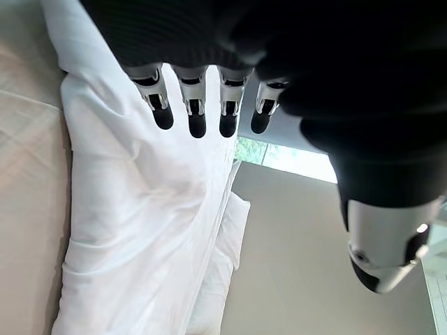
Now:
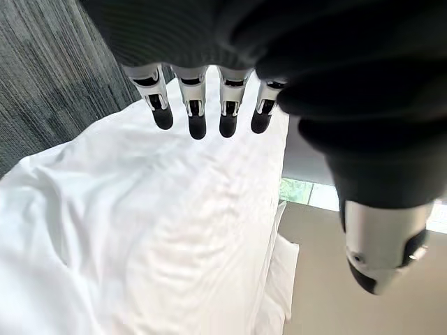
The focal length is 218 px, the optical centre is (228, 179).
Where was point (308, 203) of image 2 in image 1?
[261, 163]
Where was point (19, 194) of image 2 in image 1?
out of view
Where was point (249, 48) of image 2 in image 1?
on the gripper
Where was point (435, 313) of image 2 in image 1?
hidden
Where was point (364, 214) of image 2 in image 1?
on the gripper
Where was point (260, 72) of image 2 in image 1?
on the gripper
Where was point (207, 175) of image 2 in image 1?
hidden
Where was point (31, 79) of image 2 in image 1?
out of view
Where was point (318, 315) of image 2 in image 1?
[264, 264]
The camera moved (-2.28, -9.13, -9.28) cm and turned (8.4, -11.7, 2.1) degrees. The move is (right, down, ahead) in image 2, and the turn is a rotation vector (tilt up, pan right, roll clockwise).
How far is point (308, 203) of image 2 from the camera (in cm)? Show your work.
In image 1: (261, 163)
Lens distortion: small
With the camera's turn undone = (261, 163) rotated by (-8.4, 11.7, -2.1) degrees = (309, 193)
Disparity in y = 193 - 203 = -10 px
Pixels from centre = 193 - 179 = 14 px
Depth = (focal length * move down - pixels from centre * move ahead) / disparity = (218 * (-9.13) - 14 * (-9.28)) / (-10) = (-1990.34 - (-129.92)) / (-10) = -1860.42 / (-10) = 186.0 cm
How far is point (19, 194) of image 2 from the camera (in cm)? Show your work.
In image 1: out of view, so can't triangulate
Depth ≈ 28.3 cm
